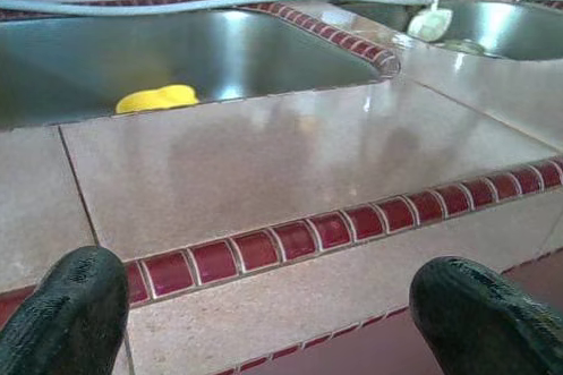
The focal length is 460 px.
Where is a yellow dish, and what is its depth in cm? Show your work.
Pixel: (172, 95)
Edge pixels: (116, 105), (194, 92)
Apparent span = √((194 - 116)² + (105 - 92)²) = 79 px
Real span ≈ 10.3 cm
Depth = focal length × real span / apparent span = 460 × 10.3 / 79 = 60.0 cm
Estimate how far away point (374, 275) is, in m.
0.236
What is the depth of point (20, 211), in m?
0.212
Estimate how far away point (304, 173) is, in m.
0.250
